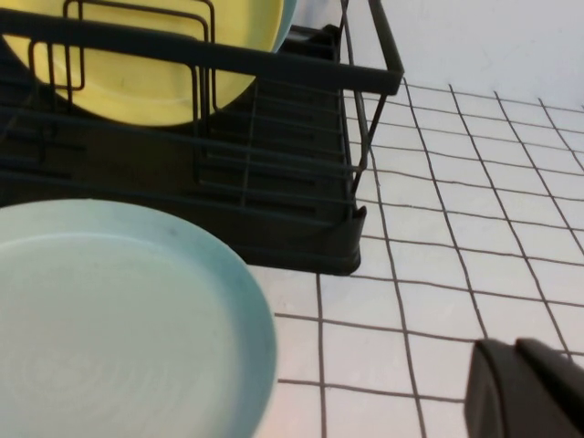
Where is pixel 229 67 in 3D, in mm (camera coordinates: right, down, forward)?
(-27, -78, 276)

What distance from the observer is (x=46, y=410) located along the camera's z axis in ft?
0.850

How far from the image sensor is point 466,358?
1.118 feet

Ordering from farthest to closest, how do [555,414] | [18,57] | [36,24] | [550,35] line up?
[550,35], [18,57], [36,24], [555,414]

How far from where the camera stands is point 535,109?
24.01 inches

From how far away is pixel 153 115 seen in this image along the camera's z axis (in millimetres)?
392

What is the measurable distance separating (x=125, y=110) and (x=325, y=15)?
28.6 centimetres

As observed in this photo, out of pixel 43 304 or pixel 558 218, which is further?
pixel 558 218

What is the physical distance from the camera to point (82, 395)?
0.268 metres

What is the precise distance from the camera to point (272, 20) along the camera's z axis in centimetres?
37.5

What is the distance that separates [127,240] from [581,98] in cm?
55.6

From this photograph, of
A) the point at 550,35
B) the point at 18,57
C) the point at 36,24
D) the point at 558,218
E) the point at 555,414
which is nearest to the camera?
the point at 555,414

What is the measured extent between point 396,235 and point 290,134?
12.7 cm

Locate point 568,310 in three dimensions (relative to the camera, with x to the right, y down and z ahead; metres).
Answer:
(0.198, 0.060, 0.388)

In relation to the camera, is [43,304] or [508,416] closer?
[508,416]

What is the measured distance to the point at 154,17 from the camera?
0.379 metres

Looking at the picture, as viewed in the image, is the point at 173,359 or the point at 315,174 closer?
the point at 173,359

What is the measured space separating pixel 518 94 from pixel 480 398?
23.92 inches

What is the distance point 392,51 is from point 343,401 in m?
0.191

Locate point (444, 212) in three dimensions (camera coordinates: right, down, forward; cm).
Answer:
(12.9, -1.0, 44.7)

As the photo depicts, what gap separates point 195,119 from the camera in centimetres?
36.4

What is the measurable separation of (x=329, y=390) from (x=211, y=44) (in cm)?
19.4

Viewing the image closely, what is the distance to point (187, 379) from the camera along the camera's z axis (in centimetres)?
28.4
